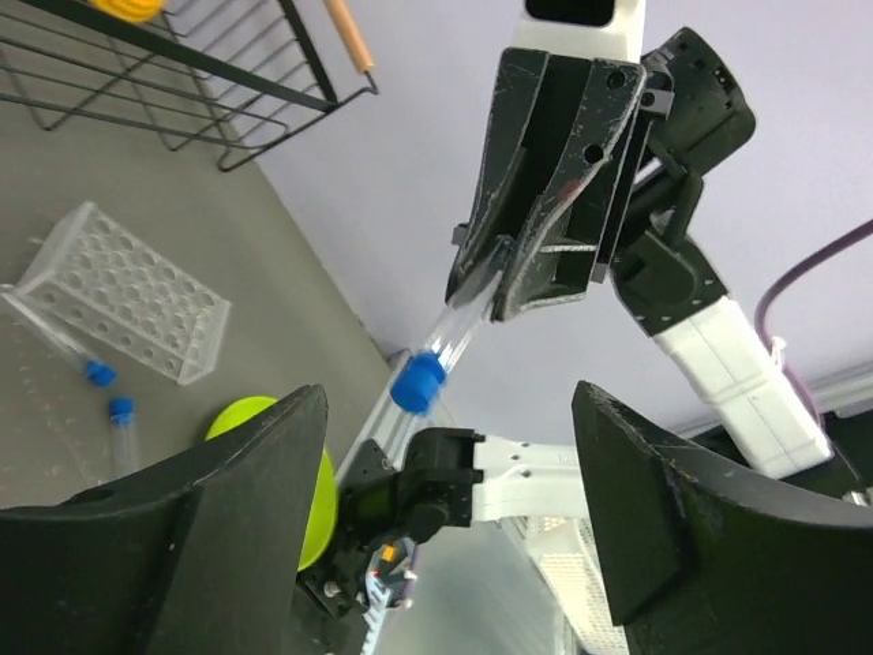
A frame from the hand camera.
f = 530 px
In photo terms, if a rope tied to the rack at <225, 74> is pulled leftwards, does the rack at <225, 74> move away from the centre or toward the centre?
away from the centre
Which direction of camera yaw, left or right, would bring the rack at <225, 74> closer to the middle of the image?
left
